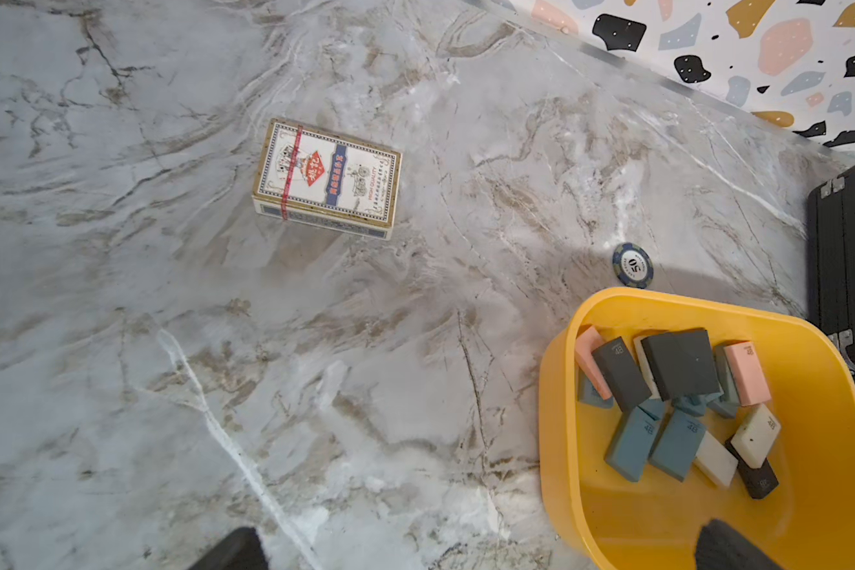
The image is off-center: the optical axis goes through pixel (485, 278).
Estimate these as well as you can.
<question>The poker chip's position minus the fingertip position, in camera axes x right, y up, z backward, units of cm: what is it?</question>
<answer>(13.0, 7.9, -27.9)</answer>
